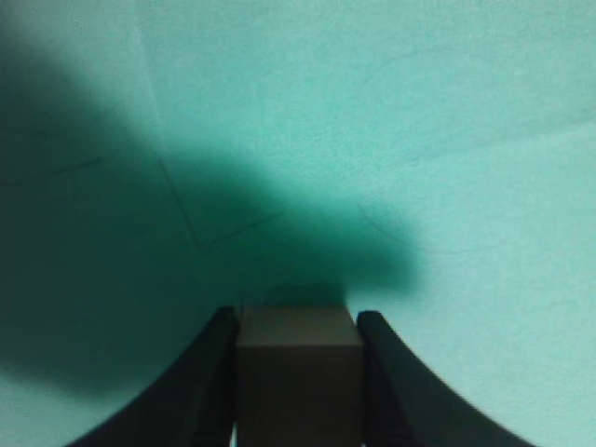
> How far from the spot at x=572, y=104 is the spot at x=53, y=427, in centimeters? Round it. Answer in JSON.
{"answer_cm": 18}
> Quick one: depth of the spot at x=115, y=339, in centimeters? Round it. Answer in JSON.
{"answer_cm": 13}
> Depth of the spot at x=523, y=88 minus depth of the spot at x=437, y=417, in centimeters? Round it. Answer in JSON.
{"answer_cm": 6}
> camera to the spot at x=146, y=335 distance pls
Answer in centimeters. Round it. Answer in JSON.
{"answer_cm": 13}
